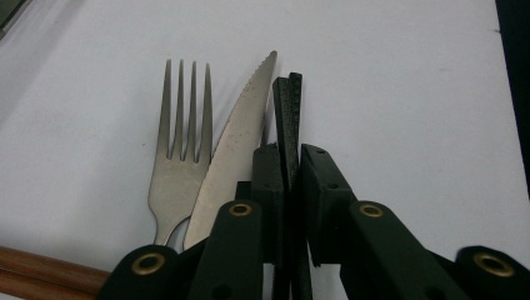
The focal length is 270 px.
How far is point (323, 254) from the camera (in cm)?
7.4
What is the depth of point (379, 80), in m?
0.131
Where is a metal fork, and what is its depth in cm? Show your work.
Position in the image: (179, 171)
Edges: (157, 150), (210, 157)
Apparent span = sqrt((210 - 157)^2 + (157 - 150)^2) = 53 px
Real span ≈ 2.3 cm
Depth = focal length * real span / apparent span = 270 * 2.3 / 53 = 11.7 cm
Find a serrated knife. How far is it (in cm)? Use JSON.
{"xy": [230, 165], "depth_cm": 11.1}
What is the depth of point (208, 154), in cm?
11.4
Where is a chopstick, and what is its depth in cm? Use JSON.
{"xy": [30, 270], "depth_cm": 8.6}
